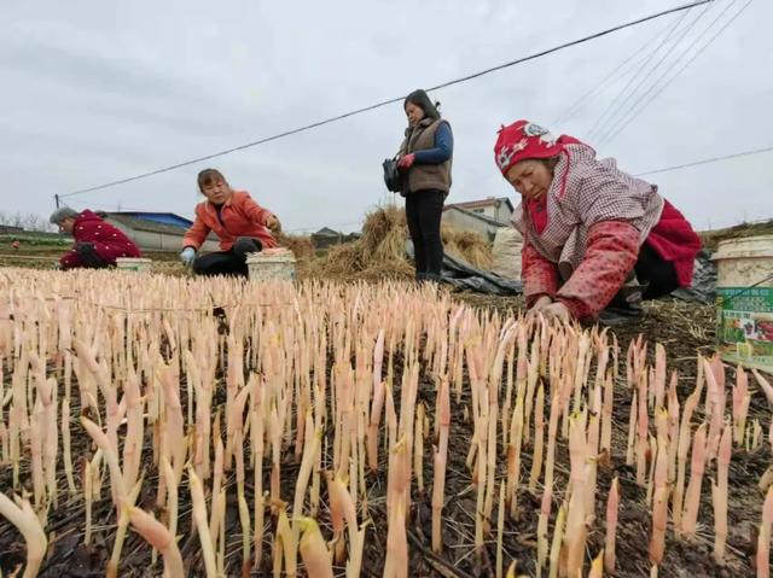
How far away from the viewer does the dark trousers at (425, 229) sit?
(1) 7.21 m
(2) 11.60 m
(3) 4.48 m
=> (3)
